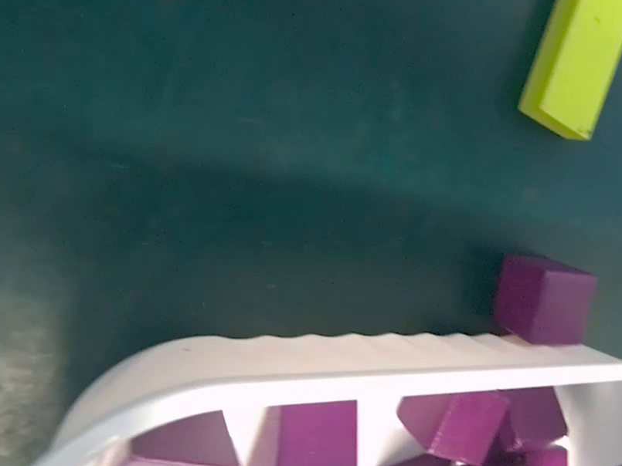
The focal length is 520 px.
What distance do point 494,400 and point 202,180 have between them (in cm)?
12.6

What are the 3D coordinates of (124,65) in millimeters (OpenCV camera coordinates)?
(-49, -43, 165)

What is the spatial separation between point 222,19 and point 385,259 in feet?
0.301

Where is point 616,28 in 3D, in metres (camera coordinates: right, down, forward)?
(0.121, -0.076, 0.186)

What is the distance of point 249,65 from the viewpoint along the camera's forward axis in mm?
173

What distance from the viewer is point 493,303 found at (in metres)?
0.216

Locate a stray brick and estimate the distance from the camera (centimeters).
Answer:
(544, 298), 18.8 centimeters

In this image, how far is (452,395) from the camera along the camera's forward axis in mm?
182

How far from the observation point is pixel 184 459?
151mm

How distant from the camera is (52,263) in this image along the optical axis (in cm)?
17.1

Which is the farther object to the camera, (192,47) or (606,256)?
(606,256)

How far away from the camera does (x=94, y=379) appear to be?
0.180 metres

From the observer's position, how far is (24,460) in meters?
0.181

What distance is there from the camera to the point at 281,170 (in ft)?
0.596

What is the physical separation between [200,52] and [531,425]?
174 millimetres

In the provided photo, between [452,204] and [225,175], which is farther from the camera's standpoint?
[452,204]

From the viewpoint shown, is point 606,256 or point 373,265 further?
point 606,256

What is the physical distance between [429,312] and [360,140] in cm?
7.2
